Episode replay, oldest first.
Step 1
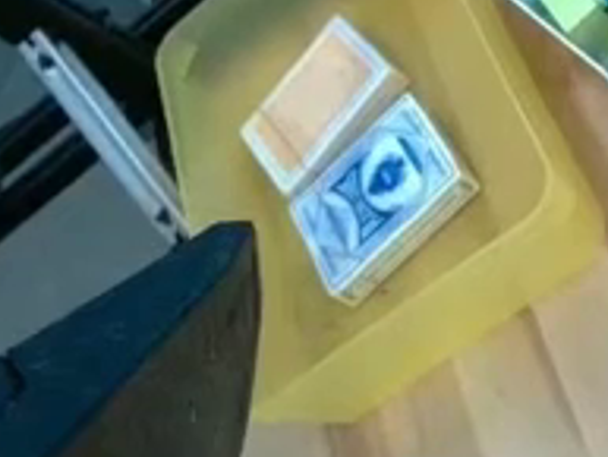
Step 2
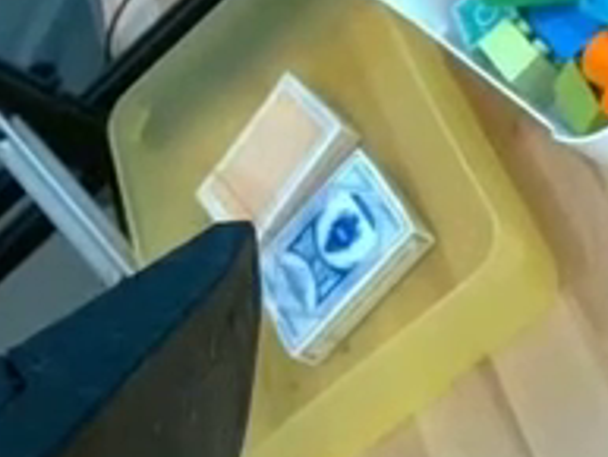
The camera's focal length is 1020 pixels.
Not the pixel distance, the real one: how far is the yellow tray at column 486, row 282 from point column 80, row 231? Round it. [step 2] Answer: 0.31 meters
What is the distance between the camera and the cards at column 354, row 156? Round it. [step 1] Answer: 0.54 meters
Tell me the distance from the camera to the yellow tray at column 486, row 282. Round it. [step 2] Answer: 0.41 meters
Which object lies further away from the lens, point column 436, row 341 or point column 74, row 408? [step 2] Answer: point column 436, row 341
